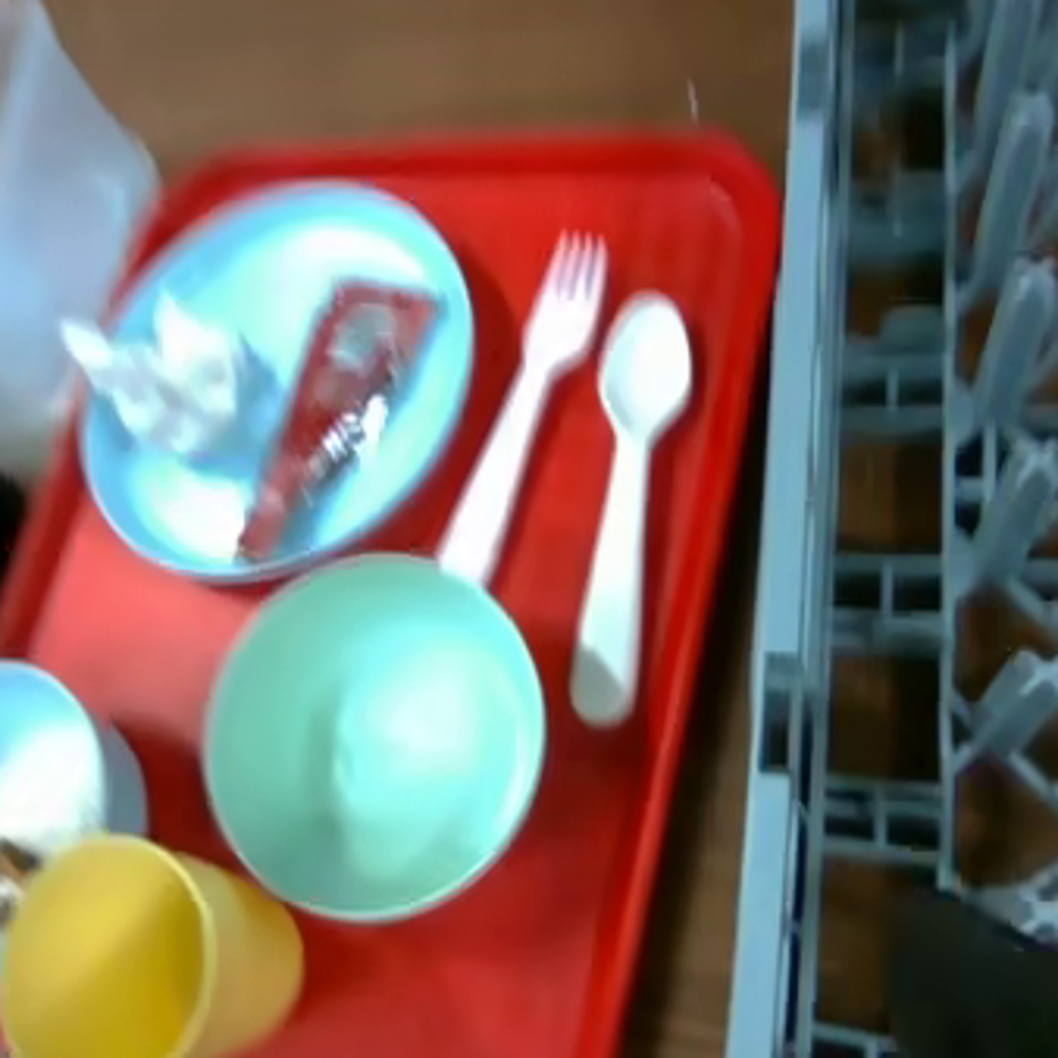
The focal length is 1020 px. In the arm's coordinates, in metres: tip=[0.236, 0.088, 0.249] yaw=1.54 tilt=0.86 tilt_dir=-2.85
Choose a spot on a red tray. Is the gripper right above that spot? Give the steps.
Red tray: pixel (461, 1006)
Going straight down, the gripper lands at: (679, 951)
Gap right in the image ≈ -0.073 m
Gap up in the image ≈ -0.017 m
Image right, in the arm's axes = (cos(yaw), sin(yaw)) = (cos(1.54), sin(1.54)) = (0.031, 1.000)
Image up, in the arm's axes = (-sin(yaw), cos(yaw)) = (-1.000, 0.031)
Move = gap right × image right + gap up × image up = -0.073 × (0.031, 1.000) + (-0.017) × (-1.000, 0.031) = (0.015, -0.074) m
Target = tip + move = (0.236, 0.088) + (0.015, -0.074) = (0.251, 0.014) m
Length of the move = √(0.015² + (-0.074)²) = 0.076 m
Lined up (within 0.02 m)? 0.076 ≥ 0.02, so no
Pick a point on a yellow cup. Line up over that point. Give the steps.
Yellow cup: pixel (148, 953)
Going straight down, the gripper lands at: (679, 951)
Gap right in the image ≈ -0.168 m
Gap up in the image ≈ -0.002 m
Image right, in the arm's axes = (cos(yaw), sin(yaw)) = (cos(1.54), sin(1.54)) = (0.031, 1.000)
Image up, in the arm's axes = (-sin(yaw), cos(yaw)) = (-1.000, 0.031)
Move = gap right × image right + gap up × image up = -0.168 × (0.031, 1.000) + (-0.002) × (-1.000, 0.031) = (-0.003, -0.168) m
Target = tip + move = (0.236, 0.088) + (-0.003, -0.168) = (0.233, -0.080) m
Length of the move = √((-0.003)² + (-0.168)²) = 0.168 m
Lined up before moving (within 0.02 m)? 0.168 ≥ 0.02, so no
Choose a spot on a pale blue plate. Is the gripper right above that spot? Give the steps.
Pale blue plate: pixel (323, 233)
Going straight down, the gripper lands at: (679, 951)
Gap right in the image ≈ -0.131 m
Gap up in the image ≈ 0.307 m
Image right, in the arm's axes = (cos(yaw), sin(yaw)) = (cos(1.54), sin(1.54)) = (0.031, 1.000)
Image up, in the arm's axes = (-sin(yaw), cos(yaw)) = (-1.000, 0.031)
Move = gap right × image right + gap up × image up = -0.131 × (0.031, 1.000) + 0.307 × (-1.000, 0.031) = (-0.311, -0.121) m
Target = tip + move = (0.236, 0.088) + (-0.311, -0.121) = (-0.075, -0.033) m
Length of the move = √((-0.311)² + (-0.121)²) = 0.334 m
Lined up (within 0.02 m)? 0.334 ≥ 0.02, so no
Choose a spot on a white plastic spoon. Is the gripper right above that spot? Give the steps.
White plastic spoon: pixel (643, 370)
Going straight down, the gripper lands at: (679, 951)
Gap right in the image ≈ 0.006 m (measured parallel to the ground, though from here the point appears left of the landing spot)
Gap up in the image ≈ 0.205 m
Image right, in the arm's axes = (cos(yaw), sin(yaw)) = (cos(1.54), sin(1.54)) = (0.031, 1.000)
Image up, in the arm's axes = (-sin(yaw), cos(yaw)) = (-1.000, 0.031)
Move = gap right × image right + gap up × image up = 0.006 × (0.031, 1.000) + 0.205 × (-1.000, 0.031) = (-0.205, 0.012) m
Target = tip + move = (0.236, 0.088) + (-0.205, 0.012) = (0.031, 0.100) m
Length of the move = √((-0.205)² + 0.012²) = 0.205 m
Lined up (within 0.02 m)? 0.205 ≥ 0.02, so no
